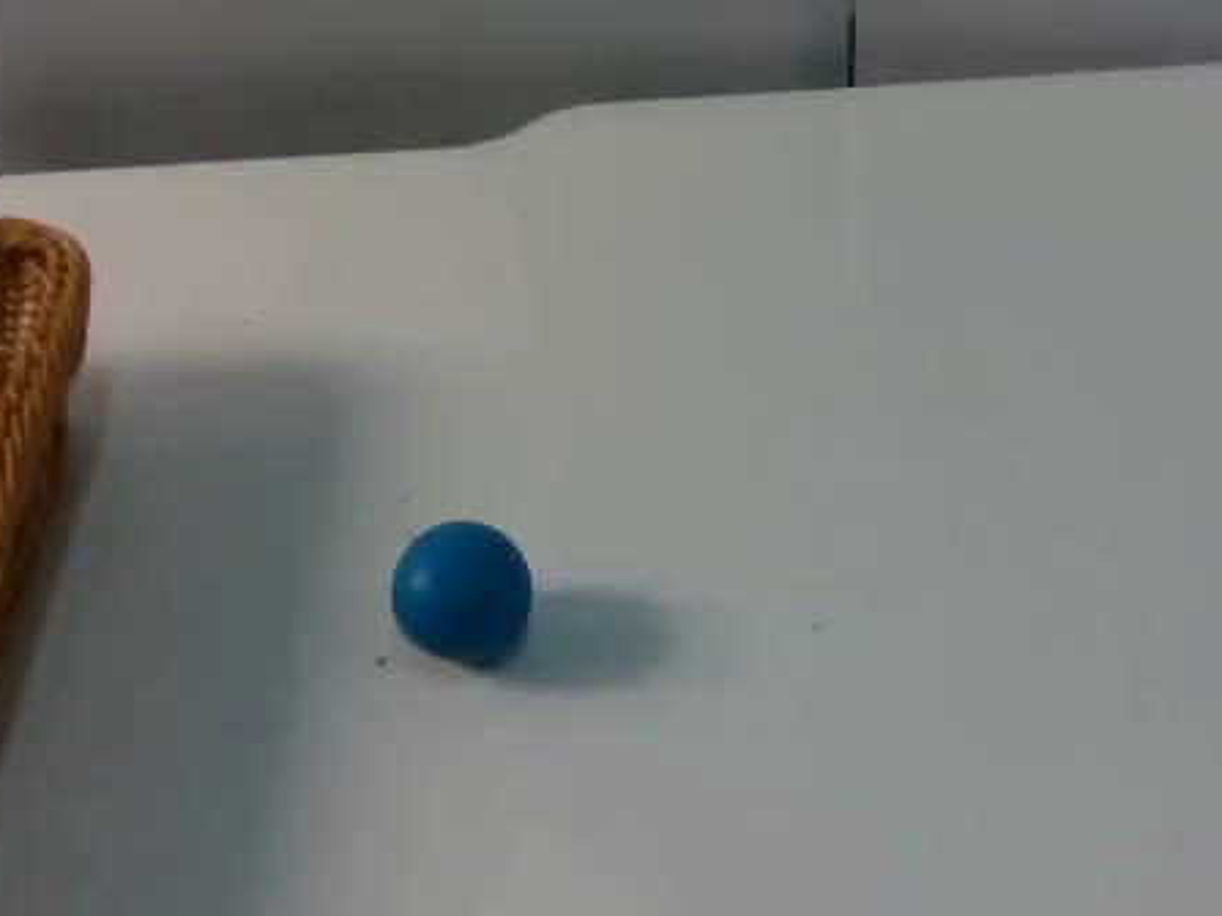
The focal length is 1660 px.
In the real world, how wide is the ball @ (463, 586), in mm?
~39 millimeters.
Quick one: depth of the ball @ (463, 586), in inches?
~18.1 inches.
